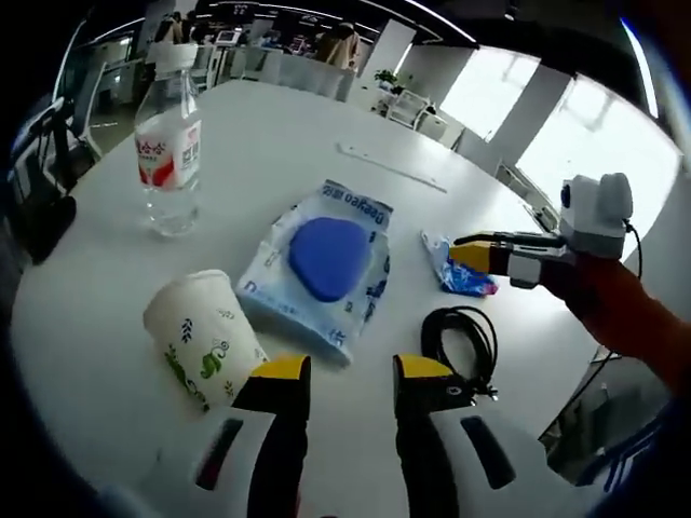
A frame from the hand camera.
Prompt: For a vector drawn from the pale blue wipes pack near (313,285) to the paper cup in image coordinates, does its horizontal component point right or left?
Response: left

Prompt: After mirroring the image horizontally, which of the two has the larger x coordinate, the pale blue wipes pack or the paper cup?
Response: the paper cup

